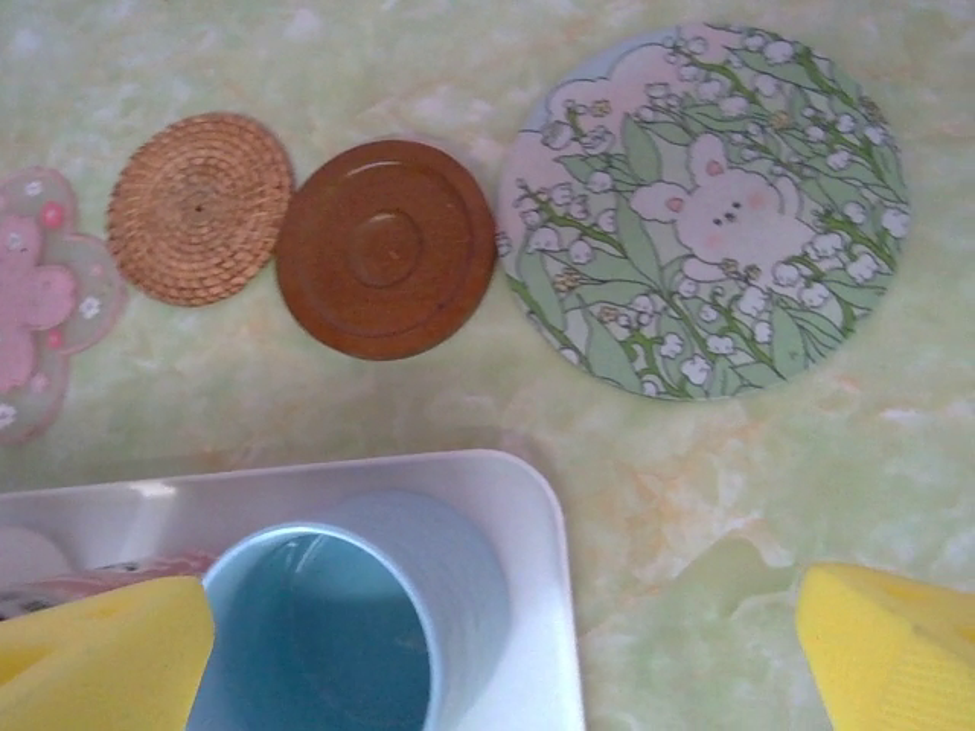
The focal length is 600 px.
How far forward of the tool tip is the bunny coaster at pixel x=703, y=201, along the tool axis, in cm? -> ~20.6 cm
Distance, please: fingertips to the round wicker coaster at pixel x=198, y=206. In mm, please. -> ~296 mm
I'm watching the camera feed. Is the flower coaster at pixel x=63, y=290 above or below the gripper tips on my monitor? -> above
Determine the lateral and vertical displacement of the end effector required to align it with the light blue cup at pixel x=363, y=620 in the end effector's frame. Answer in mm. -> left 58 mm / down 137 mm
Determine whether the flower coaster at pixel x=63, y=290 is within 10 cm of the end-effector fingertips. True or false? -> false
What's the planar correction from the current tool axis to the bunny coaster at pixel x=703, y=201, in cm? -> right 9.4 cm / up 2.8 cm
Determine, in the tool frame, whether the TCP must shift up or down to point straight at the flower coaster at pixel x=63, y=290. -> down
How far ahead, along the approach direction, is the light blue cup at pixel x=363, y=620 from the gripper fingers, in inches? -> ~4.7 in
